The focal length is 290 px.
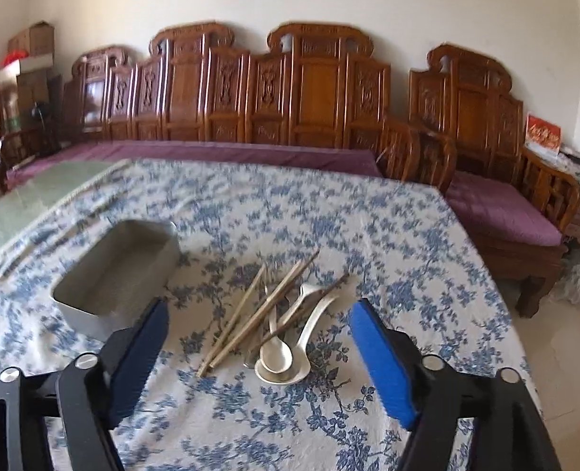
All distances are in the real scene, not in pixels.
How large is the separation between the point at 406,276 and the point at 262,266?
232 mm

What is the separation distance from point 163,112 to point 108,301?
4.602 feet

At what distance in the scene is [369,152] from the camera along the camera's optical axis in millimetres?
1321

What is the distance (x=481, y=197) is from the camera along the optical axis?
965mm

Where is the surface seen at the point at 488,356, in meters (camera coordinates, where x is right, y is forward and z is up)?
(0.275, 0.305, -0.164)

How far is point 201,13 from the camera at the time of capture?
1.21m

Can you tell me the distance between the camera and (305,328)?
32.9cm

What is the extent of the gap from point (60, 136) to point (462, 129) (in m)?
2.54

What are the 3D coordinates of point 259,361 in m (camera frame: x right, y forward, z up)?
(-0.030, 0.290, -0.134)

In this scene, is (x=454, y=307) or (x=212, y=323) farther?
(x=454, y=307)

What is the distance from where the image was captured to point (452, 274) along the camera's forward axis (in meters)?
0.45

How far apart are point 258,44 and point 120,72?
88.4 cm

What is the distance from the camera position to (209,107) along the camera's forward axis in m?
1.38

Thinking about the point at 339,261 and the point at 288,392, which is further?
the point at 339,261

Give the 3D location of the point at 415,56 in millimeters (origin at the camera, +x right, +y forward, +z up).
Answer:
(658, 1179, 889)

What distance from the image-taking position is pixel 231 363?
301 mm

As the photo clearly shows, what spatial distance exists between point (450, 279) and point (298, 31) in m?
1.32

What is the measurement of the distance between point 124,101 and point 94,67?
40.4 cm

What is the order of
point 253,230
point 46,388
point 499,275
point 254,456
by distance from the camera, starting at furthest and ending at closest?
point 499,275 → point 253,230 → point 254,456 → point 46,388

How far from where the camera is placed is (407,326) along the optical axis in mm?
358

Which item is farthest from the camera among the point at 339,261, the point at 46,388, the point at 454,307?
the point at 339,261

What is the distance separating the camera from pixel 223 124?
140.4cm
